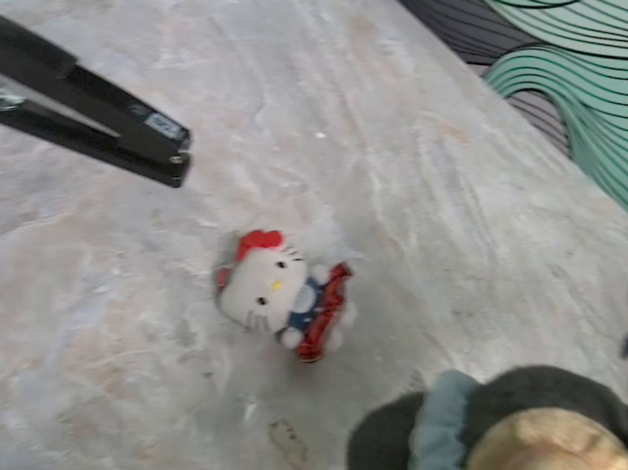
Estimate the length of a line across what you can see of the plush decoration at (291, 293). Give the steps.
Physical size ≈ 8.3 cm
Edge pixels: (235, 261), (349, 326)
Size in pixels = sqrt((349 - 235)^2 + (326 - 261)^2) = 131 px
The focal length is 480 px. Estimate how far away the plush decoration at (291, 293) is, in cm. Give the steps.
Depth = focal length * physical size / size in pixels = 480 * 8.3 / 131 = 30.4 cm
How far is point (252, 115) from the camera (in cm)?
44.0
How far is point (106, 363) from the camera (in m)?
0.276
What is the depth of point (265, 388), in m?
0.302
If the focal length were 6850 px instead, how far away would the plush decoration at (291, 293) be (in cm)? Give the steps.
Depth = focal length * physical size / size in pixels = 6850 * 8.3 / 131 = 434.0 cm
